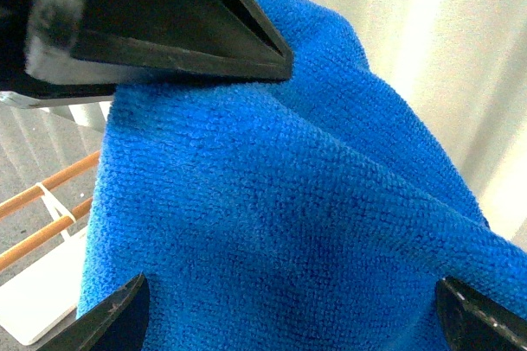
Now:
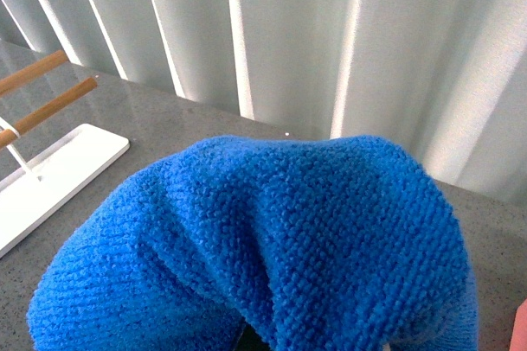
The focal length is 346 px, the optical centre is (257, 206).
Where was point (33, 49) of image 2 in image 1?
[78, 123]
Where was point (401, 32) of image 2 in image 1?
hidden
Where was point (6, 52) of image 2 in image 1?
[53, 124]
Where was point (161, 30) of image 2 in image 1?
hidden
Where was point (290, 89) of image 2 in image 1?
hidden
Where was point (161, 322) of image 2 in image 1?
moved
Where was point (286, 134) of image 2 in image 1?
hidden
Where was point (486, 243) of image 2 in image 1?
out of view
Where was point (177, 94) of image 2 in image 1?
hidden
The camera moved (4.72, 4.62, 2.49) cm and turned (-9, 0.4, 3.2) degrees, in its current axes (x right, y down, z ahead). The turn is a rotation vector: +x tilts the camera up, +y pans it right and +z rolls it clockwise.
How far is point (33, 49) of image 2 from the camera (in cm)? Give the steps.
Match in image 1: (78, 123)
Lens distortion: small
Corrected for the turn = (78, 123) rotated by (9, -0.4, -3.2) degrees = (60, 73)
Disparity in x = 60 - 33 = 27 px
Pixels from centre = 60 - 257 = -197 px
Depth = (focal length × move right - pixels from centre × move ahead) / disparity = (346 × 4.72 - (-197) × 2.49) / 27 = (1633.12 - (-490.53)) / 27 = 2123.65 / 27 = 78.7 cm
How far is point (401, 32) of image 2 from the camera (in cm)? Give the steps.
Match in image 1: hidden, so can't triangulate
Depth ≈ 37.5 cm
